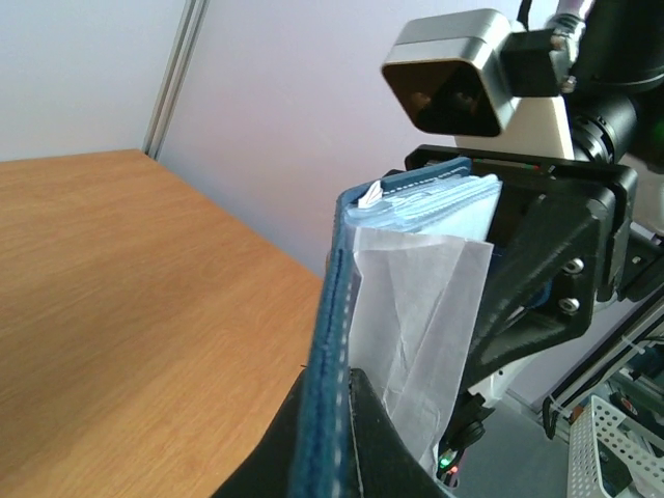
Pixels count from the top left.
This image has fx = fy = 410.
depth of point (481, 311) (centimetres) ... 13.9
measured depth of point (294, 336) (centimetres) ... 64.4
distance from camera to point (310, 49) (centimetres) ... 75.1
